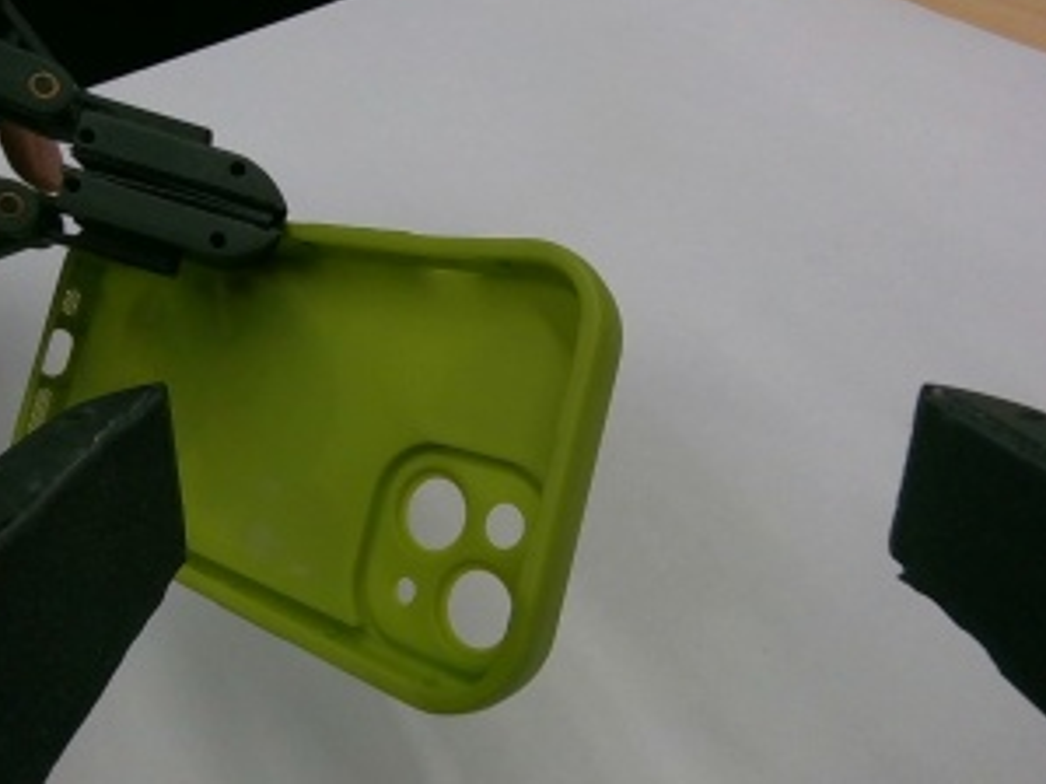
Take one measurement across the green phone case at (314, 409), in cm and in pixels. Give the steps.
Actual size ≈ 7.5 cm
Edges: (264, 624), (357, 229)
Size in the image = √((357 − 264)² + (624 − 229)²) = 406 px
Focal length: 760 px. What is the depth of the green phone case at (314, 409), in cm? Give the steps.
Depth = focal length × actual size / size in the image = 760 × 7.5 / 406 = 14.0 cm
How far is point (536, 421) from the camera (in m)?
0.124
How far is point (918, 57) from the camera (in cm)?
37.2
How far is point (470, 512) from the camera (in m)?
0.129
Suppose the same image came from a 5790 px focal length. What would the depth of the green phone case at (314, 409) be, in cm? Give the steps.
Depth = focal length × actual size / size in the image = 5790 × 7.5 / 406 = 107.0 cm
